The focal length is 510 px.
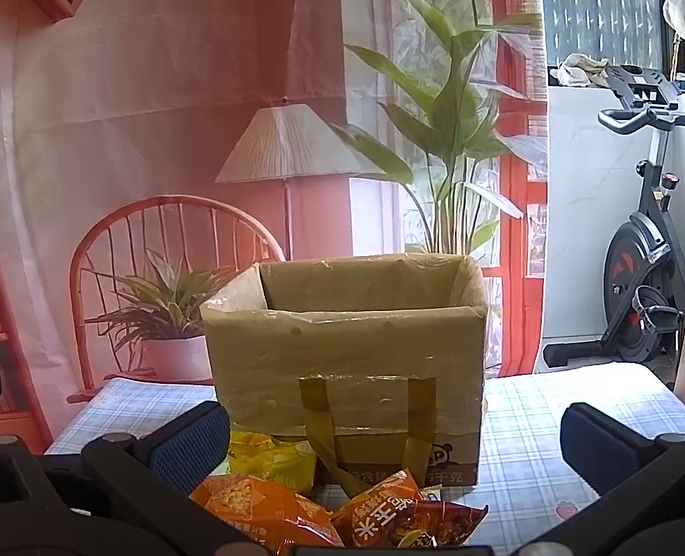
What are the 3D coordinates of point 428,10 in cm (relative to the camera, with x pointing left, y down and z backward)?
(-13.9, -46.1, -80.3)

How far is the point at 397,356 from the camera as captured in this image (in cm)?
50.2

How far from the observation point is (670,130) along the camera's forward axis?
122.7cm

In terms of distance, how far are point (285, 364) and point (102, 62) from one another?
59.3 cm

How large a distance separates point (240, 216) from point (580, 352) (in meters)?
1.45

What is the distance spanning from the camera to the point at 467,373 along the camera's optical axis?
1.636 feet

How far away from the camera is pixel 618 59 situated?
1807 mm

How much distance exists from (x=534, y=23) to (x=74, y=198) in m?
0.87

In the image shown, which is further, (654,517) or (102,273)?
(102,273)

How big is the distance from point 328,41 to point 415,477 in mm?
667

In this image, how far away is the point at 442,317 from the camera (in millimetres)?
485

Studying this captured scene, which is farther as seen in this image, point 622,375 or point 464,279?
point 622,375

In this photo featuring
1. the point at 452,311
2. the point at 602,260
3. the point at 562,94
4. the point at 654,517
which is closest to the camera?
the point at 654,517

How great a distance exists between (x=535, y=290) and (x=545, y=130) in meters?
0.32

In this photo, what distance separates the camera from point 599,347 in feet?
5.71

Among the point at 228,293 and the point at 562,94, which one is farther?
the point at 562,94

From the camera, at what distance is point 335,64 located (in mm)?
807

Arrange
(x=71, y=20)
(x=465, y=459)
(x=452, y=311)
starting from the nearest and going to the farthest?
1. (x=452, y=311)
2. (x=465, y=459)
3. (x=71, y=20)

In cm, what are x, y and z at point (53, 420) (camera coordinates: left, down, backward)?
(57.5, 27.5, -88.3)

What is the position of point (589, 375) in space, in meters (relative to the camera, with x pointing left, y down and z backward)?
(-0.385, 0.155, -0.741)

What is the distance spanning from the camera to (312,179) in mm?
857

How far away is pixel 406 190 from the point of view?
2.926ft

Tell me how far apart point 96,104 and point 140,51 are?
112 millimetres
